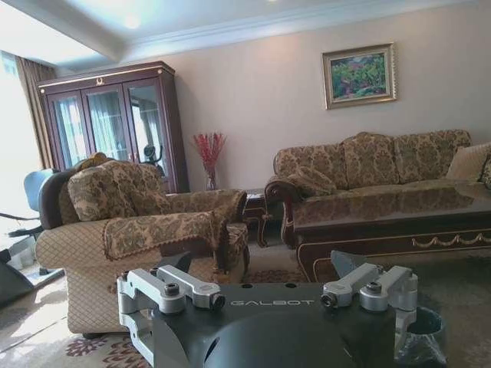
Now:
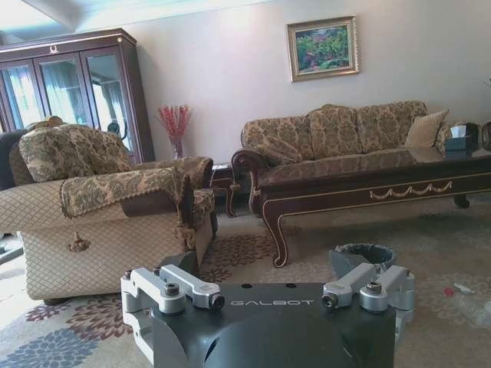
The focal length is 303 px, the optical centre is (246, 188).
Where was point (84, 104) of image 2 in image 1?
[125, 131]
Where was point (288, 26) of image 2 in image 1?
[323, 54]
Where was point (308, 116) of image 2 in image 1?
[343, 144]
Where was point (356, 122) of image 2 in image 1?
[393, 151]
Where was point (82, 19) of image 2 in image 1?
[126, 52]
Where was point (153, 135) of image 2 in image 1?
[187, 160]
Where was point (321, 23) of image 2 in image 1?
[357, 51]
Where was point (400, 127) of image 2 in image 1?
[442, 157]
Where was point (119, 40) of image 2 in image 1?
[159, 71]
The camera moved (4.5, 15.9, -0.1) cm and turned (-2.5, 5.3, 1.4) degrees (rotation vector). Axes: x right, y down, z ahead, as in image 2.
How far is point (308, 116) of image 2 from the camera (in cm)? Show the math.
In image 1: (343, 144)
Lens distortion: small
With the camera's turn undone = (343, 144) rotated by (2.5, -5.3, -1.4) degrees = (312, 130)
Shift in y = 130 - 116 = 14 px
Pixels from centre = 130 - 188 = -58 px
Depth = (focal length * move down - pixels from centre * move ahead) / shift = (303 * 15.9 - (-58) * (-0.1)) / 14 = (4817.7 - 5.8) / 14 = 4811.9 / 14 = 343.7 cm
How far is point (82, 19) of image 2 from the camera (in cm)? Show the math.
In image 1: (126, 52)
Lens distortion: small
With the camera's turn undone = (126, 52) rotated by (2.5, -5.3, -1.4) degrees = (85, 33)
Shift in y = 33 - 19 = 14 px
Pixels from centre = 33 - 188 = -155 px
Depth = (focal length * move down - pixels from centre * move ahead) / shift = (303 * 15.9 - (-155) * (-0.1)) / 14 = (4817.7 - 15.5) / 14 = 4802.2 / 14 = 343.0 cm
